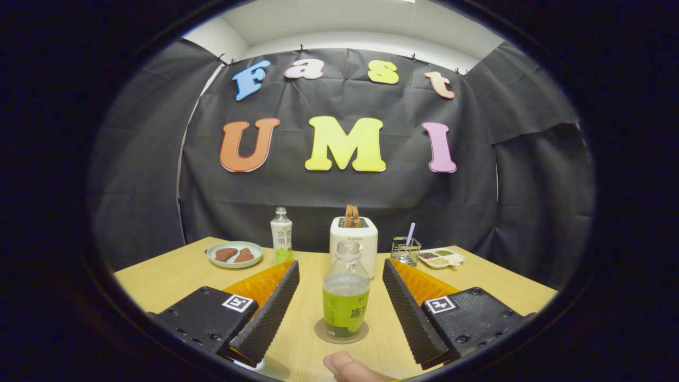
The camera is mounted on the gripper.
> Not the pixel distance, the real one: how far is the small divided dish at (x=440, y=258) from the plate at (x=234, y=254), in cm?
71.1 cm
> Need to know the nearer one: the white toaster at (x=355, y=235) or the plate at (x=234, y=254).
the white toaster
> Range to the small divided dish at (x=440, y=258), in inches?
19.0 in
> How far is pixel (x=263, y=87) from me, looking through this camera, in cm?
67.7 cm
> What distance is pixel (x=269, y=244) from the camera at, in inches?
25.8 in
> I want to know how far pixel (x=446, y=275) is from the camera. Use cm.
37.8 cm
